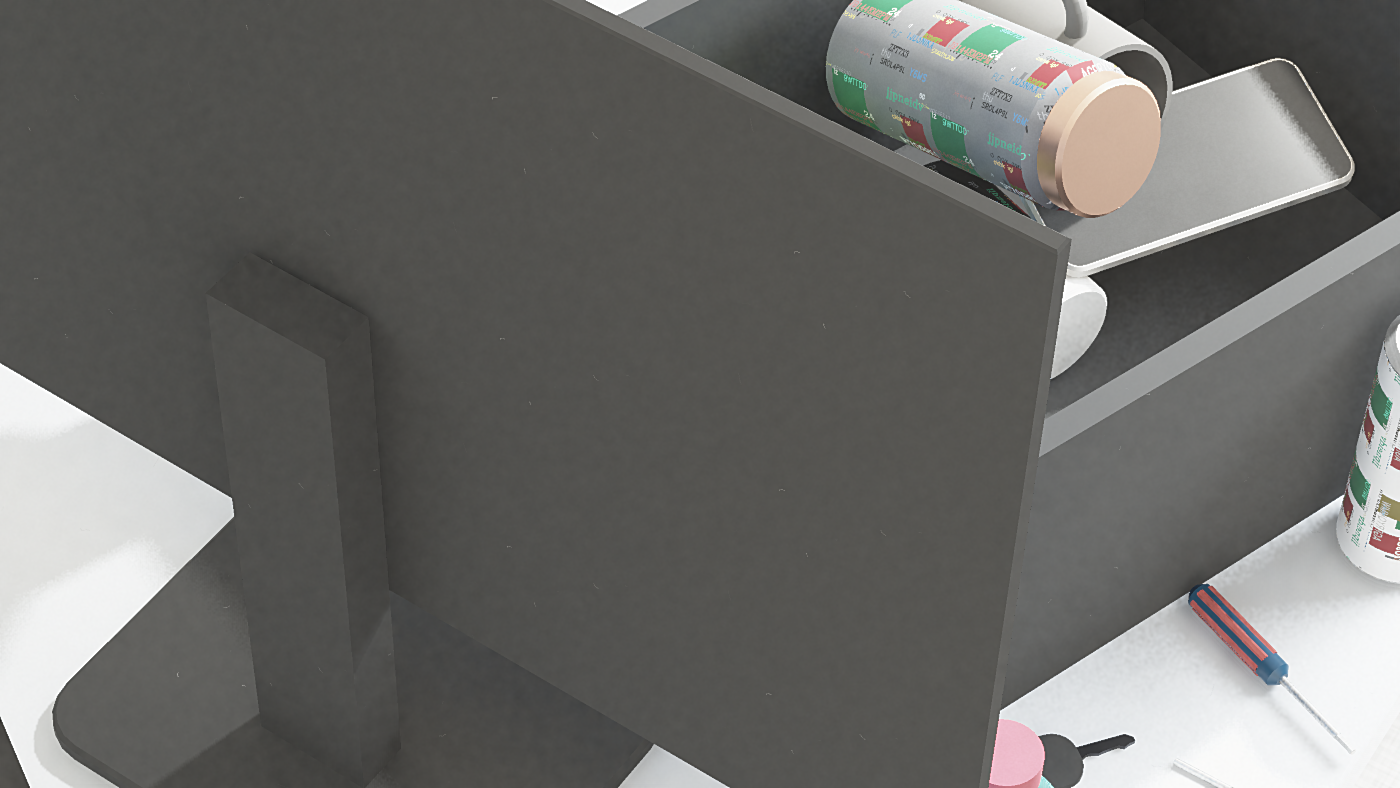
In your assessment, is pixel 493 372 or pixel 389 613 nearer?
pixel 493 372

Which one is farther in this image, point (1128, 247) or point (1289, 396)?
point (1128, 247)

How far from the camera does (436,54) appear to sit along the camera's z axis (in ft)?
3.65

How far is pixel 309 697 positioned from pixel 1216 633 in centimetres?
39.7

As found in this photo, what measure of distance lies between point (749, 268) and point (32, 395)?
58.8cm

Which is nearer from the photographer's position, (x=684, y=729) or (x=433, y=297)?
(x=433, y=297)

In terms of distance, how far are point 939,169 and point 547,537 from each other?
1.314ft

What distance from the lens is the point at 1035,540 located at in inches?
54.73

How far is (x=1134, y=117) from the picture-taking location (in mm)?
1450

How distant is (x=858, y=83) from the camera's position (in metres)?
1.52

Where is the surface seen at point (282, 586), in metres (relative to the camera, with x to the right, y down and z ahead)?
(-0.164, 0.076, 1.355)

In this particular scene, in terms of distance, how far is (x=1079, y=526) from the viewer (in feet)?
4.62

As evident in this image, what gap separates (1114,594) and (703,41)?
0.31m

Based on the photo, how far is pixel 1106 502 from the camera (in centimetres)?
140.9

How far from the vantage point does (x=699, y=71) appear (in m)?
1.04

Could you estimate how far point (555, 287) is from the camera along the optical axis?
1.16 metres

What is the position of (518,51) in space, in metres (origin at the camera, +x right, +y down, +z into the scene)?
(-0.057, -0.108, 1.086)
